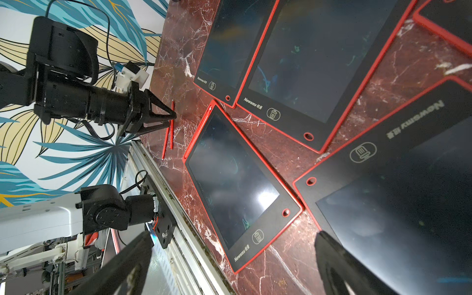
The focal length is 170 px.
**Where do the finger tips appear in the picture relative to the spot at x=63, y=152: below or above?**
below

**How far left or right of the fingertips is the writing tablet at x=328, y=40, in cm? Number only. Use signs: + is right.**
+10.1

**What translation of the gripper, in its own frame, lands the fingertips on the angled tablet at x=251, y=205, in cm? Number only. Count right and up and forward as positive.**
(+2.6, -8.3, +10.7)

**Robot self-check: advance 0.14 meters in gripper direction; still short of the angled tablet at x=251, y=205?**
no

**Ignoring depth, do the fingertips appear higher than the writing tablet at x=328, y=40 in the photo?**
no

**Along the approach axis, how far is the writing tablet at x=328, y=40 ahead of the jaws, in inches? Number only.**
5.6

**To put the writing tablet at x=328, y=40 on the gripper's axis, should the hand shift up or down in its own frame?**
up

